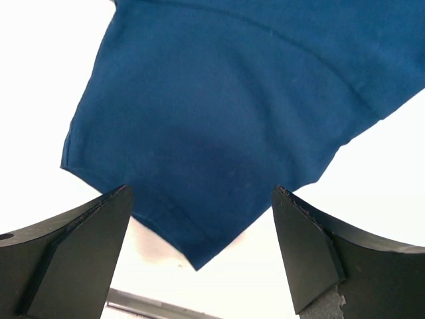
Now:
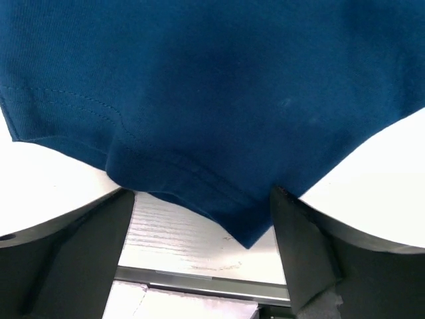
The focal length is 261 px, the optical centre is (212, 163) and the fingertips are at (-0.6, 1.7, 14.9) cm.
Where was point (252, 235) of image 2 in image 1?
[201, 260]
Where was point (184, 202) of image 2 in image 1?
[158, 229]
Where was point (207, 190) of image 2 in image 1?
[175, 223]
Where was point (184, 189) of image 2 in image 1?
[160, 219]
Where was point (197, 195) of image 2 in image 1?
[168, 225]
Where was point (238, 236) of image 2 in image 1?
[192, 259]
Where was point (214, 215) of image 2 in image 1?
[177, 241]
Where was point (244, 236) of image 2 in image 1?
[196, 260]
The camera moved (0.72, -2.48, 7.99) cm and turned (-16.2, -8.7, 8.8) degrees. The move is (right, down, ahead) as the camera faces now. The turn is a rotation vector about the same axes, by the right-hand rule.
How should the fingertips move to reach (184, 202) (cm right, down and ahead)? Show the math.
Match in image 1: (158, 229)
Lens distortion: small
Without the rotation = (158, 229) rotated by (16.2, 8.7, -8.8) degrees = (204, 158)
Disparity in y = 158 - 202 = -44 px
Pixels from centre = 158 - 163 = -5 px
Depth = (focal length · move down - pixels from centre · move ahead) / disparity = (261 · (-2.48) - (-5) · 7.99) / (-44) = (-647.28 - (-39.95)) / (-44) = -607.33 / (-44) = 13.8 cm
Right of the camera = (x - centre x) · depth / focal length = (184 - 212) · 13.8 / 261 = -1.5 cm
Down from the camera = (y - centre y) · depth / focal length = (202 - 163) · 13.8 / 261 = 2.1 cm
Offset = (right, down, depth) - fingertips = (-1.5, 2.1, 13.8) - (-0.6, 1.7, 14.9) = (-0.9, 0.4, -1.1) cm
Would closing now pinch that exact spot? yes
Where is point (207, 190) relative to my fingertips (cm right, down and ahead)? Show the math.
Match in image 1: (175, 223)
Lens distortion: small
Without the rotation = (175, 223) rotated by (16.2, 8.7, -8.8) degrees = (219, 150)
Disparity in y = 150 - 190 = -40 px
Pixels from centre = 150 - 163 = -13 px
Depth = (focal length · move down - pixels from centre · move ahead) / disparity = (261 · (-2.48) - (-13) · 7.99) / (-40) = (-647.28 - (-103.87)) / (-40) = -543.41 / (-40) = 13.6 cm
Right of the camera = (x - centre x) · depth / focal length = (207 - 212) · 13.6 / 261 = -0.3 cm
Down from the camera = (y - centre y) · depth / focal length = (190 - 163) · 13.6 / 261 = 1.4 cm
Offset = (right, down, depth) - fingertips = (-0.3, 1.4, 13.6) - (-0.6, 1.7, 14.9) = (0.3, -0.3, -1.3) cm
Would closing now pinch that exact spot? maybe
